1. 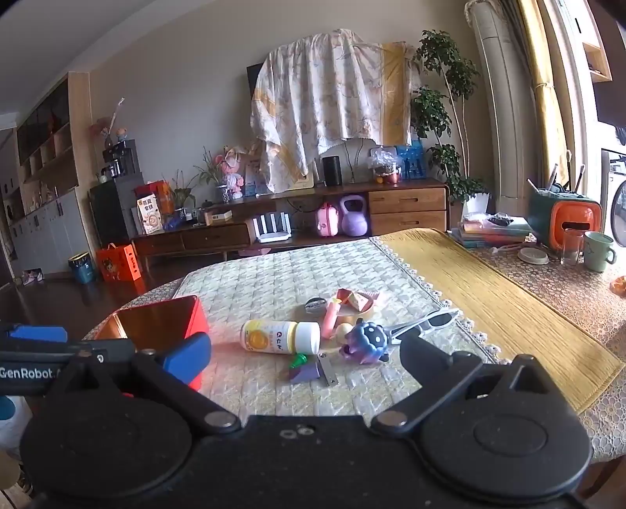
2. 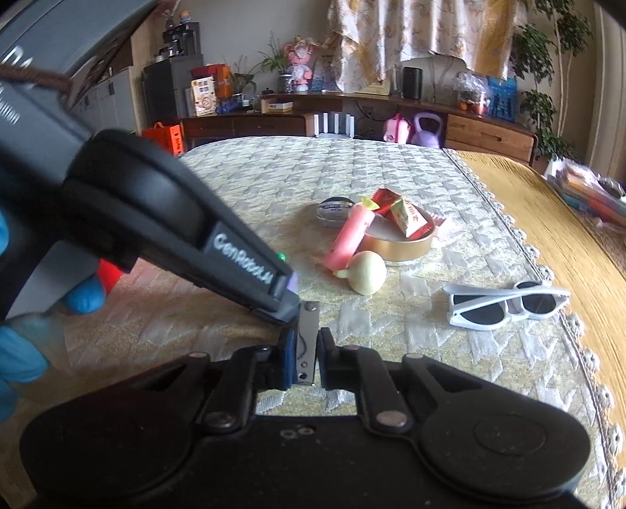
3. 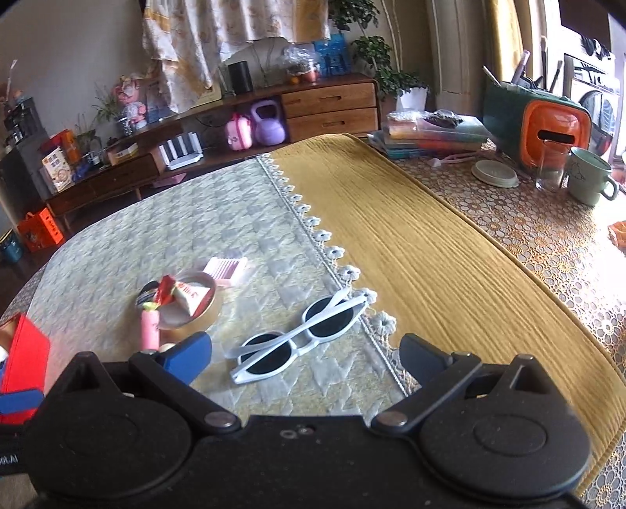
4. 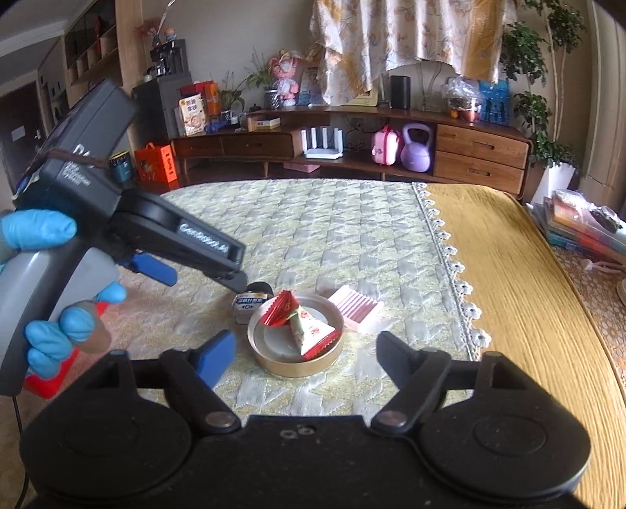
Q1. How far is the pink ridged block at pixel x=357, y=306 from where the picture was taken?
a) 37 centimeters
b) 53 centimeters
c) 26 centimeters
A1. c) 26 centimeters

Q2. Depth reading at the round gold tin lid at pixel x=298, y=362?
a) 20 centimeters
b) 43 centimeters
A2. a) 20 centimeters

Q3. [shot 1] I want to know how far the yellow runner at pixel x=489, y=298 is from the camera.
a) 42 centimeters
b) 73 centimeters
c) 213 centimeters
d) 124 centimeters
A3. a) 42 centimeters

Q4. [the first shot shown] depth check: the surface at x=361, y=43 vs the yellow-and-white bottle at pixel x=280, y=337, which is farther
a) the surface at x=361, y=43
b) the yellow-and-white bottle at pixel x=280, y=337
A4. a) the surface at x=361, y=43

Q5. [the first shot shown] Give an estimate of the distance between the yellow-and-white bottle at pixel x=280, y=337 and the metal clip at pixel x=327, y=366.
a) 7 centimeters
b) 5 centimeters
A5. a) 7 centimeters

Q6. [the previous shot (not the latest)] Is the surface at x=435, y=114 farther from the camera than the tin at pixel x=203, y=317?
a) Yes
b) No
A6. a) Yes

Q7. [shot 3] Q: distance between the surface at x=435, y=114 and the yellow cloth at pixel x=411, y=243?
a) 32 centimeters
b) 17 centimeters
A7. a) 32 centimeters

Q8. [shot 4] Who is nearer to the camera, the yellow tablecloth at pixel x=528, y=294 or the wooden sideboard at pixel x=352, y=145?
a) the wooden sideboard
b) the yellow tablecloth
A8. b) the yellow tablecloth

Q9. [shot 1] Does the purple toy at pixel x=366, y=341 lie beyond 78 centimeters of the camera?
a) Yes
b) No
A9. b) No

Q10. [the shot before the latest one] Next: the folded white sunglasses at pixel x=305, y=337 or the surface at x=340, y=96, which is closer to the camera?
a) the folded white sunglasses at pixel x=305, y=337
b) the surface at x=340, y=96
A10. a) the folded white sunglasses at pixel x=305, y=337

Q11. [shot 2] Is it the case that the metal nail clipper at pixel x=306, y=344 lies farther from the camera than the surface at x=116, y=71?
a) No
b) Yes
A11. a) No

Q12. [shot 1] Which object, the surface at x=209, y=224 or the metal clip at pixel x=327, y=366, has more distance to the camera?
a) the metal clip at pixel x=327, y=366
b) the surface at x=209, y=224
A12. b) the surface at x=209, y=224

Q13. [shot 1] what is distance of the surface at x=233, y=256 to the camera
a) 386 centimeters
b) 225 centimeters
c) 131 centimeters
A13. b) 225 centimeters

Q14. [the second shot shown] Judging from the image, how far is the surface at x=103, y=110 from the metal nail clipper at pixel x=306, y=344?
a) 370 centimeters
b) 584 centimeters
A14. a) 370 centimeters

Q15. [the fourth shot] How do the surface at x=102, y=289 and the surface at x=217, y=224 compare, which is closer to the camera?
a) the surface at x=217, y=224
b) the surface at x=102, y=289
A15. b) the surface at x=102, y=289

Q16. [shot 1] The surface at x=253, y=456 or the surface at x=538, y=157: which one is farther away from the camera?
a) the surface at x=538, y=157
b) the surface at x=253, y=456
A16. a) the surface at x=538, y=157

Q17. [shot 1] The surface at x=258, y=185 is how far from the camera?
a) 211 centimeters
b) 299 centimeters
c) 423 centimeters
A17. a) 211 centimeters

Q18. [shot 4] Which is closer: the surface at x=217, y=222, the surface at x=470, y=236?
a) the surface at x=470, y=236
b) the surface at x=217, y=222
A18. a) the surface at x=470, y=236

